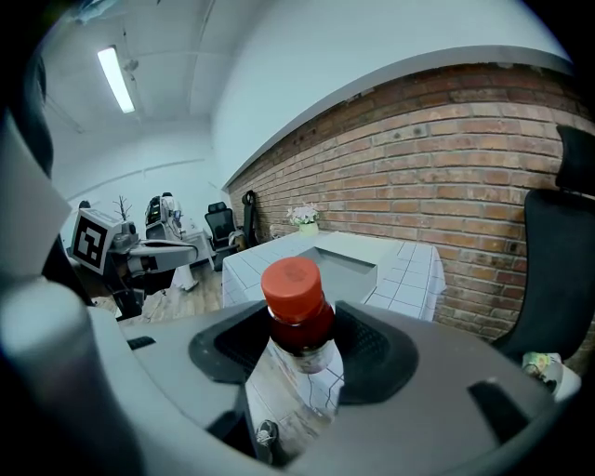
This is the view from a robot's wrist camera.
[request] I need to know which of point (299, 166) and the small bottle is farther from the camera.
[reply] point (299, 166)
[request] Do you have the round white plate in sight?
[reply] no
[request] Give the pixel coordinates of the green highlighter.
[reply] This image doesn't seem to have a green highlighter in it.
